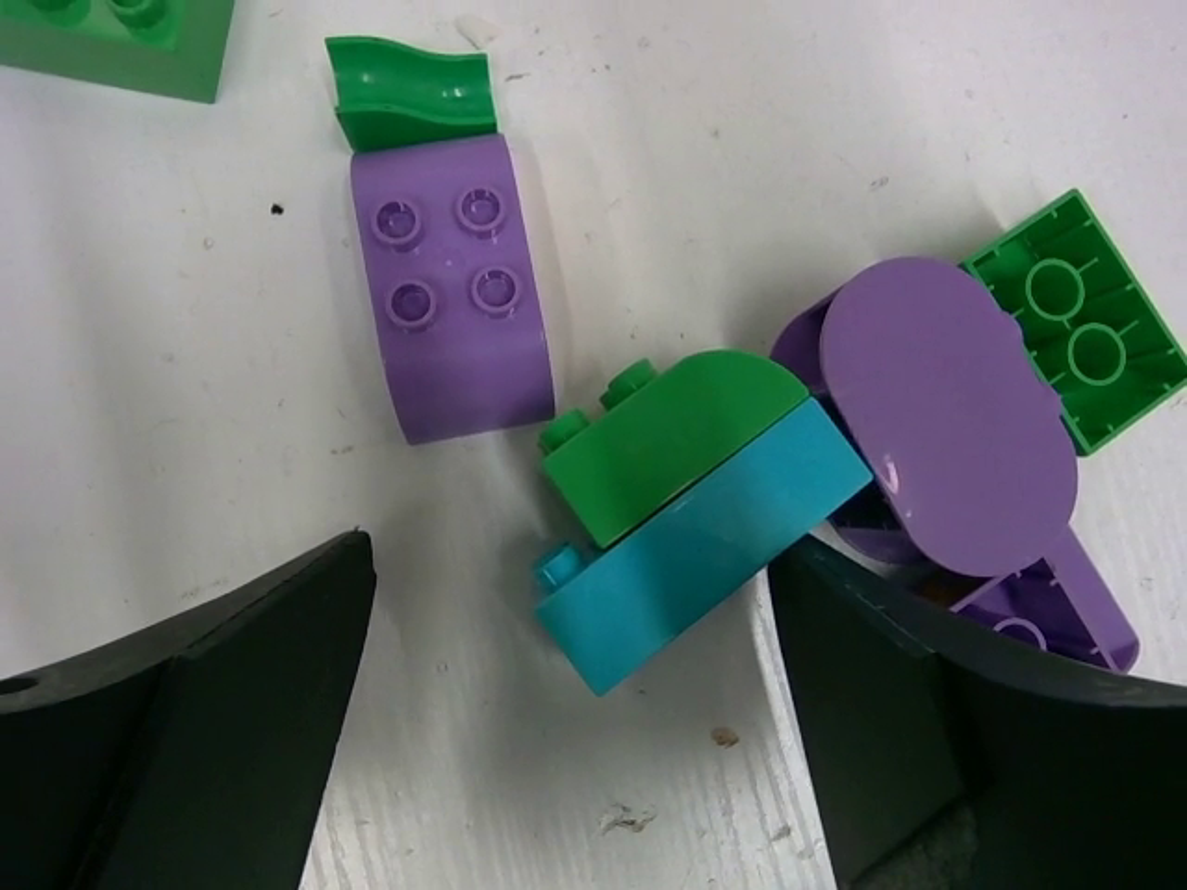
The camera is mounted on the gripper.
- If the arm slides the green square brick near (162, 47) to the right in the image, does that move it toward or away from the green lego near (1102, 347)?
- Toward
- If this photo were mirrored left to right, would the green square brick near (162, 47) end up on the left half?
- No
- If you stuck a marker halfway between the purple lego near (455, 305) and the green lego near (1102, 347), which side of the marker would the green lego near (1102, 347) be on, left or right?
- Right
